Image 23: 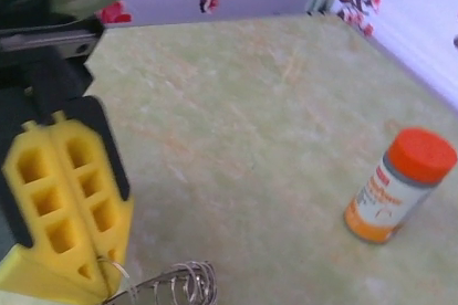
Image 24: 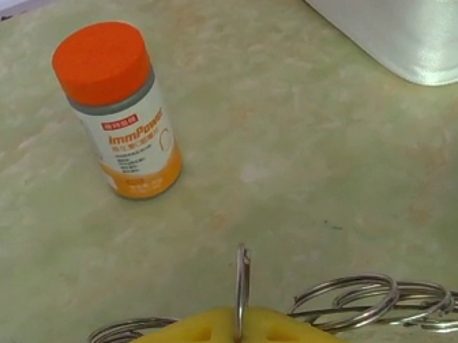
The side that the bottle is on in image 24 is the left.
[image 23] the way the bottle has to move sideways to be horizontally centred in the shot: left.
